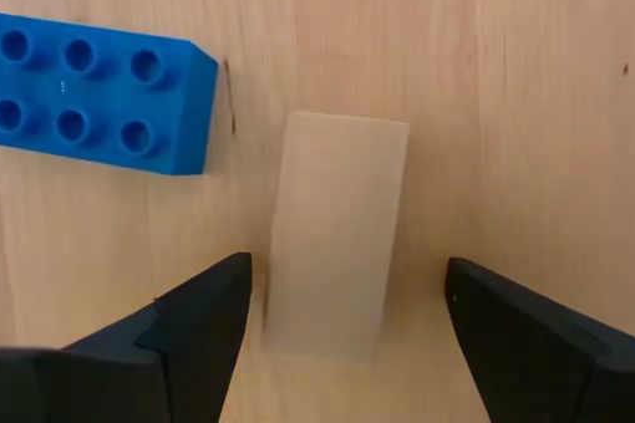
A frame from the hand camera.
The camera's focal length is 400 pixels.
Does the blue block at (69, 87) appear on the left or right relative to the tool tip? Left.
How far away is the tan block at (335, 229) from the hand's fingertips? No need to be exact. 2 cm.
